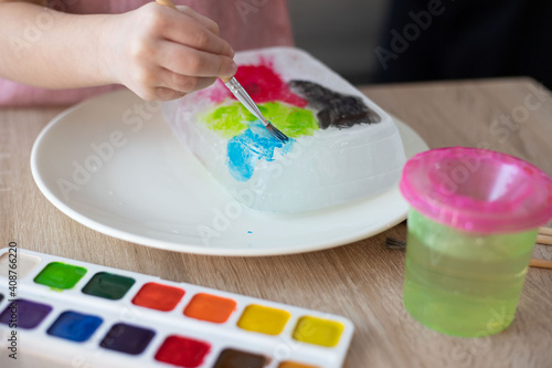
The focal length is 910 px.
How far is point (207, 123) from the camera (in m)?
0.621
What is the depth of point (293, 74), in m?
0.668
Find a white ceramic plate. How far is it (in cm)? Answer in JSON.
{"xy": [177, 190], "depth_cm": 60.3}
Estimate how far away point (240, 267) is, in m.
0.544
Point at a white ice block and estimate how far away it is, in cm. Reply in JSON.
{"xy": [294, 160], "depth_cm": 57.2}
